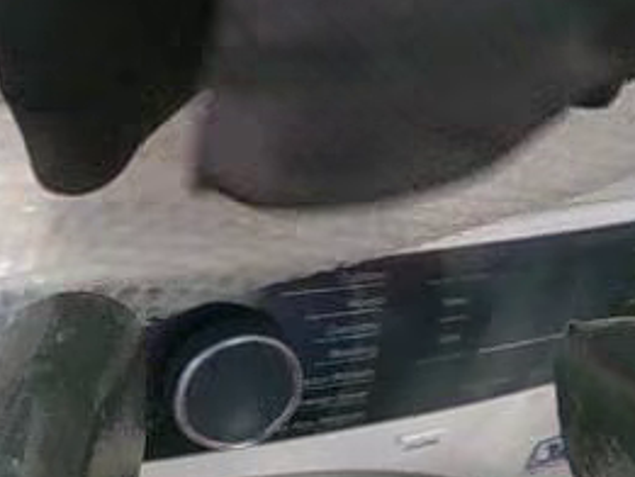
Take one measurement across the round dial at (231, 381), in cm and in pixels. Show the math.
Actual span ≈ 4.7 cm
Edges: (175, 419), (285, 346)
Apparent span = √((285 − 175)² + (419 − 346)²) = 132 px
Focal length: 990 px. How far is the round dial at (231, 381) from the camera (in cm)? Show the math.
Depth = focal length × actual span / apparent span = 990 × 4.7 / 132 = 35.2 cm
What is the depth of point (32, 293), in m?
0.264
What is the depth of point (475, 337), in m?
0.432
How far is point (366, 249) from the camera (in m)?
0.356
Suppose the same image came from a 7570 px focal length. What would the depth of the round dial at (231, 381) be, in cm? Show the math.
Depth = focal length × actual span / apparent span = 7570 × 4.7 / 132 = 269.5 cm
